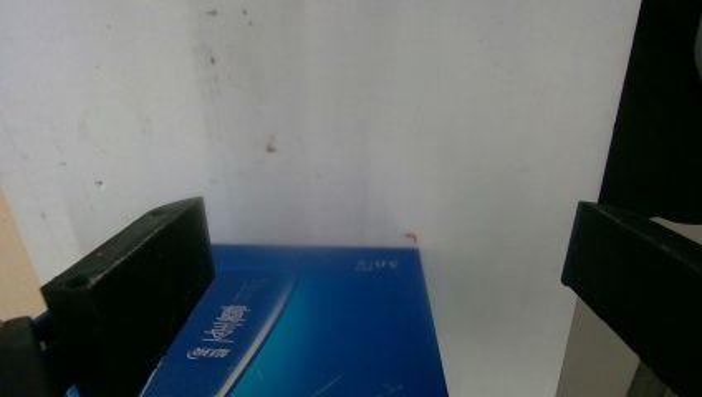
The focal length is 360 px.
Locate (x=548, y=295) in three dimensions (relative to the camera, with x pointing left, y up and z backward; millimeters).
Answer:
(-174, -85, -314)

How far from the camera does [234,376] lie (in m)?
0.177

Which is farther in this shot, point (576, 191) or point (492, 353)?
point (492, 353)

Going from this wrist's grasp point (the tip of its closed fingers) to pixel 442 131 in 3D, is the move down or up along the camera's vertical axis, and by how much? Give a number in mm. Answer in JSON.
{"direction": "up", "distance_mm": 58}

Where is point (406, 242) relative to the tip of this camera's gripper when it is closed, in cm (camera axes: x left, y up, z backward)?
(-3.7, -2.9, -19.1)

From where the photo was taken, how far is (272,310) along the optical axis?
0.226 meters

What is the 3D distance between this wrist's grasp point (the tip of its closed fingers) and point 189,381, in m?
0.135

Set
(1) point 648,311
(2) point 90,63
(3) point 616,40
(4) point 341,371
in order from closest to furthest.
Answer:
(1) point 648,311 < (4) point 341,371 < (3) point 616,40 < (2) point 90,63

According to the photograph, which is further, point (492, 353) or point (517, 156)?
point (492, 353)

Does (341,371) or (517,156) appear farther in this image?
(517,156)

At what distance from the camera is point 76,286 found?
58mm

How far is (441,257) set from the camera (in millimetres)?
307

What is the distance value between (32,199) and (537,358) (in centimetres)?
48.4

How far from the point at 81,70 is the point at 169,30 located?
79 mm

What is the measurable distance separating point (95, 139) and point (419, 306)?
285 mm

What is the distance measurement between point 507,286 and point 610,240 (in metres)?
0.256

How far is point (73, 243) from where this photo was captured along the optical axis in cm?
32.9

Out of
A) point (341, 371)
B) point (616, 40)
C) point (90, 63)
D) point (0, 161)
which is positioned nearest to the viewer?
point (341, 371)

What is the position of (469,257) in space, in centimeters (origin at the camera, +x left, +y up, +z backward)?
(-10.0, -5.0, -30.6)

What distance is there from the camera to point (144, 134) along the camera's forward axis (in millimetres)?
287

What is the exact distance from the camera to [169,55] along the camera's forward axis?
26.4cm

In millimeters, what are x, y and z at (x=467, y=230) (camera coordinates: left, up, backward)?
(-96, -26, -297)

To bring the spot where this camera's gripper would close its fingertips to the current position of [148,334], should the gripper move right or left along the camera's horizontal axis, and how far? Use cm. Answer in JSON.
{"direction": "left", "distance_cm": 5.0}

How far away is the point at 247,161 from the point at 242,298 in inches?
4.31

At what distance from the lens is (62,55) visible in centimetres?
26.9

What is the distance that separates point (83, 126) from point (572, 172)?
388mm

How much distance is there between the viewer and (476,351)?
341mm
